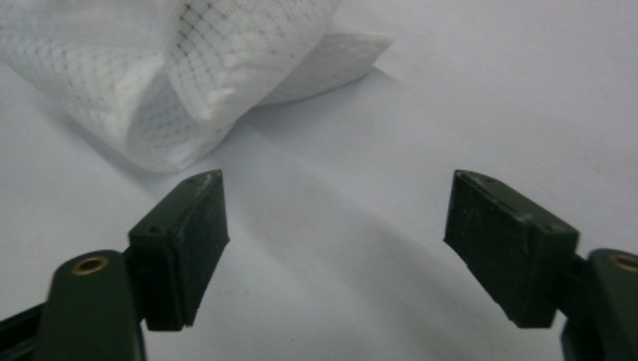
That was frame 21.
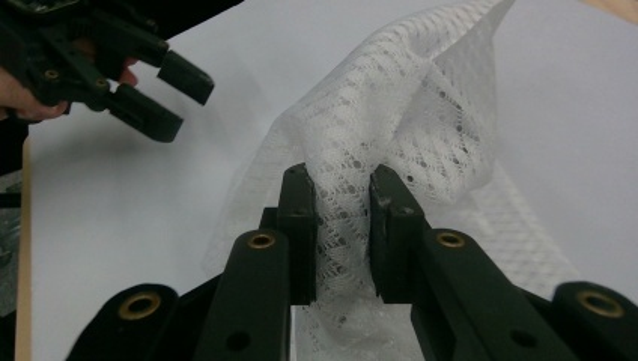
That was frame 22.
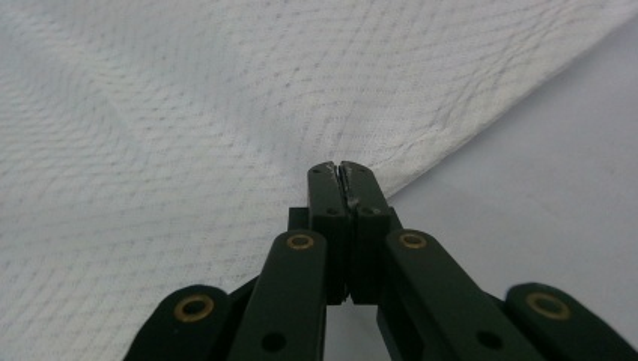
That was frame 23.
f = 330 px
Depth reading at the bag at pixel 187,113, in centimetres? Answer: approximately 14.9 centimetres
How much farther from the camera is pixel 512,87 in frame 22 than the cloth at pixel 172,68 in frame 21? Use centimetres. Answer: 13.4 centimetres
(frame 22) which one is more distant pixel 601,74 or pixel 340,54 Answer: pixel 340,54
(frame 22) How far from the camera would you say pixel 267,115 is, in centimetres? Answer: approximately 29.4 centimetres
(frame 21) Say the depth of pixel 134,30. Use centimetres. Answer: approximately 13.6 centimetres
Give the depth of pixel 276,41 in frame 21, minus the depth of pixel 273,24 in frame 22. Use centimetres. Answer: -26.1 centimetres
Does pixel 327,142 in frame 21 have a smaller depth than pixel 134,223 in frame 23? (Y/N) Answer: N
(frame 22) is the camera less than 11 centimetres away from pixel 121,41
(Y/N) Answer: N
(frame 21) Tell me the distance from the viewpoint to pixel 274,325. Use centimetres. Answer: approximately 12.6 centimetres
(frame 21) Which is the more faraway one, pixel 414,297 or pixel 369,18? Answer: pixel 369,18
